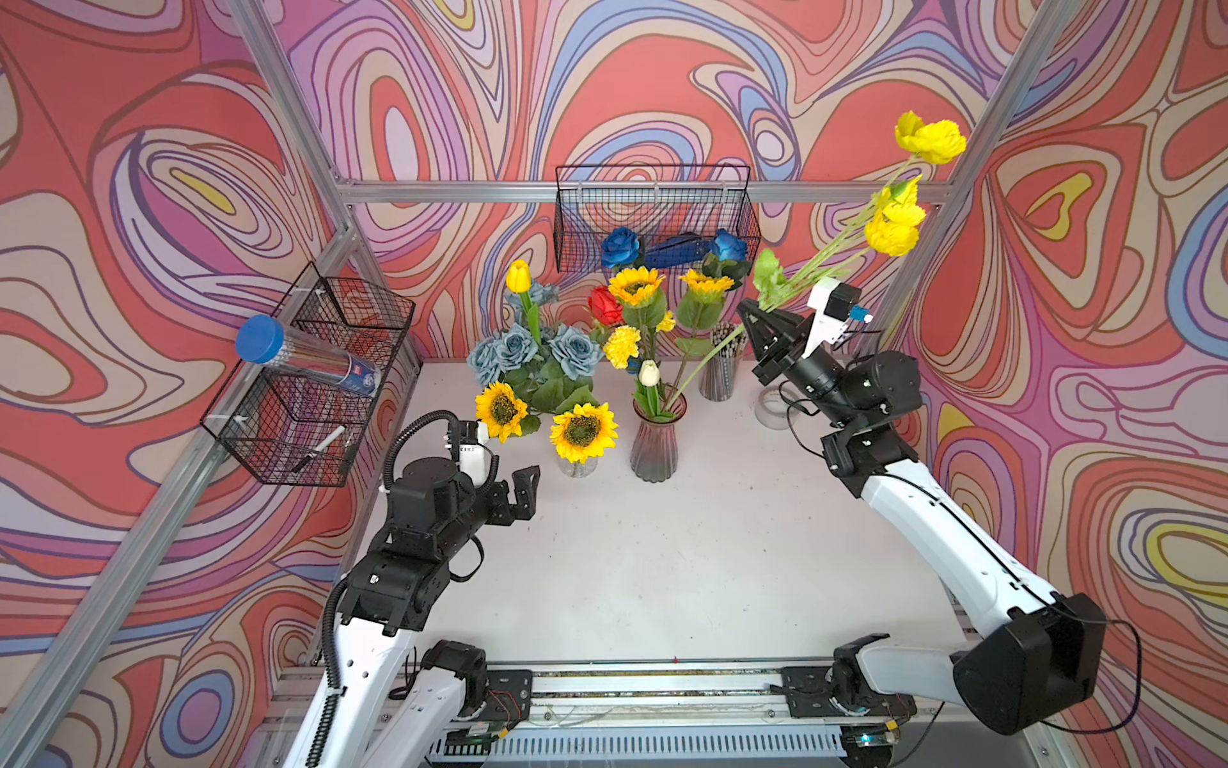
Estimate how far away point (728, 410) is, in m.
1.142
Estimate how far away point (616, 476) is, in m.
1.002
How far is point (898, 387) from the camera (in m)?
0.503
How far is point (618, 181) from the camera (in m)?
0.925
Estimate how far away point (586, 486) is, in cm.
100.2
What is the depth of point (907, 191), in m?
0.437
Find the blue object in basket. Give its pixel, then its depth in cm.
(686, 248), 91.7 cm
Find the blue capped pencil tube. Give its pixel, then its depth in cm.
(268, 341), 62.4 cm
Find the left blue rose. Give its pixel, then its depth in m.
(620, 247), 0.755 m
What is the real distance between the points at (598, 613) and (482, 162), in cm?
86.3
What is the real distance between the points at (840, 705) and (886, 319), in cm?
85.5
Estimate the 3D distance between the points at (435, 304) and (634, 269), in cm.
60.5
